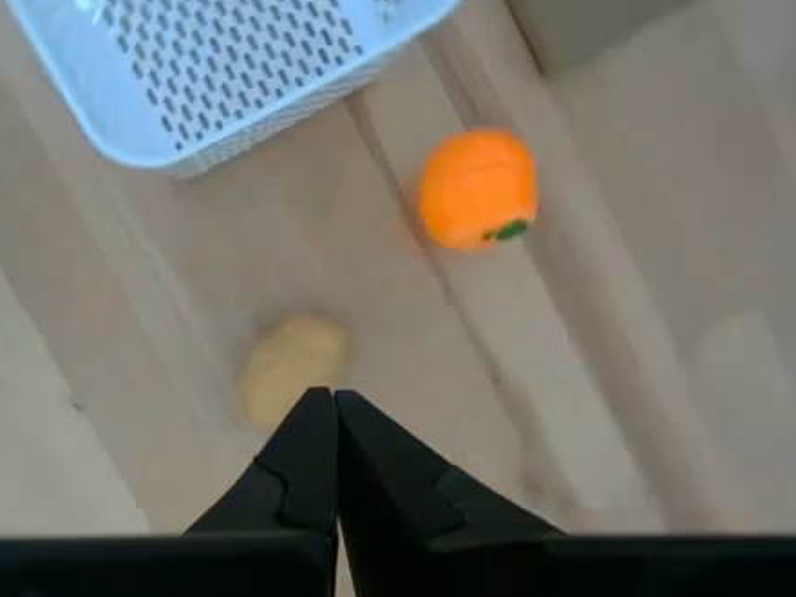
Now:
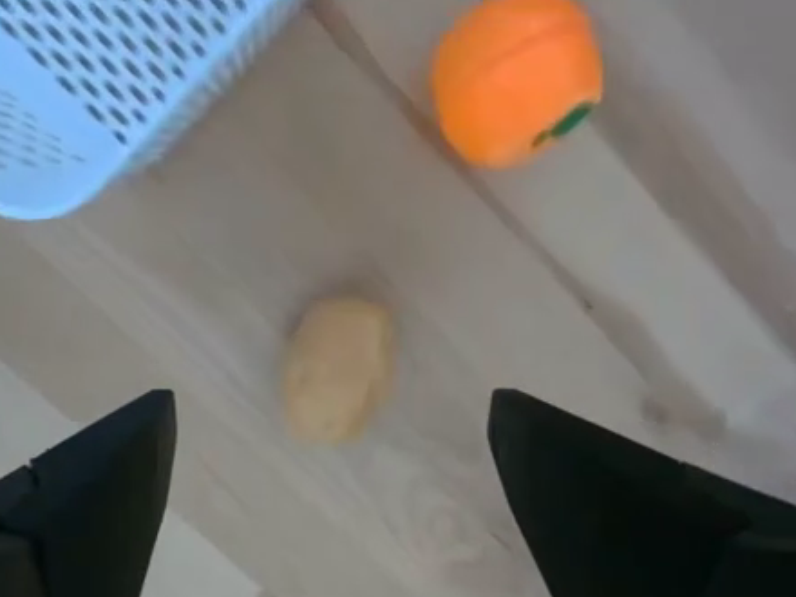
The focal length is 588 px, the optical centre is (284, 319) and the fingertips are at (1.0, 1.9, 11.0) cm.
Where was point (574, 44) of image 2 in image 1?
[522, 175]
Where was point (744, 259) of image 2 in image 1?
[613, 375]
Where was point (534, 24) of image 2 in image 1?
[499, 154]
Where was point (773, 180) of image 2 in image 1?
[642, 320]
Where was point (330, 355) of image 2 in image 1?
[289, 355]
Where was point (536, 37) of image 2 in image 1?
[498, 163]
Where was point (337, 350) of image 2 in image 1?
[296, 354]
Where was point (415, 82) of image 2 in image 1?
[408, 175]
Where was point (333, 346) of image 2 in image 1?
[294, 349]
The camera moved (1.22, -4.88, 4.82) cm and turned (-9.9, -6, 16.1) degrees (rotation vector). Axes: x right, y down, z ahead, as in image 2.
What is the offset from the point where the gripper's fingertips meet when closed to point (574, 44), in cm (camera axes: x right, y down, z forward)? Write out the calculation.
In image 1: (522, 175)
Lens distortion: small
With the camera's turn undone = (522, 175) rotated by (9.9, 6, -16.1) degrees = (545, -27)
Disparity in y = -27 - 44 = -71 px
Pixels from centre = -27 - 319 = -346 px
Depth = (focal length × move down - pixels from centre × move ahead) / disparity = (588 × (-4.88) - (-346) × 4.82) / (-71) = (-2869.44 - (-1667.72)) / (-71) = -1201.72 / (-71) = 16.9 cm
Right of the camera = (x - centre x) × depth / focal length = (574 - 284) × 16.9 / 588 = 8.3 cm
Down from the camera = (y - centre y) × depth / focal length = (44 - 319) × 16.9 / 588 = -7.9 cm
Offset = (right, down, depth) - fingertips = (8.3, -7.9, 16.9) - (1.0, 1.9, 11.0) = (7.3, -9.8, 5.9) cm
Between the fingers? no
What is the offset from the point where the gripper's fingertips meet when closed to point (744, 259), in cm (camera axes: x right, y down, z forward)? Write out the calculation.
In image 1: (613, 375)
Lens distortion: small
With the camera's turn undone = (613, 375) rotated by (9.9, 6, -16.1) degrees = (692, 164)
Disparity in y = 164 - 259 = -95 px
Pixels from centre = 164 - 319 = -155 px
Depth = (focal length × move down - pixels from centre × move ahead) / disparity = (588 × (-4.88) - (-155) × 4.82) / (-95) = (-2869.44 - (-747.1)) / (-95) = -2122.34 / (-95) = 22.3 cm
Right of the camera ≈ 17.7 cm
Down from the camera ≈ -2.3 cm
Offset = (right, down, depth) - fingertips = (17.7, -2.3, 22.3) - (1.0, 1.9, 11.0) = (16.7, -4.2, 11.3) cm
Between the fingers? no
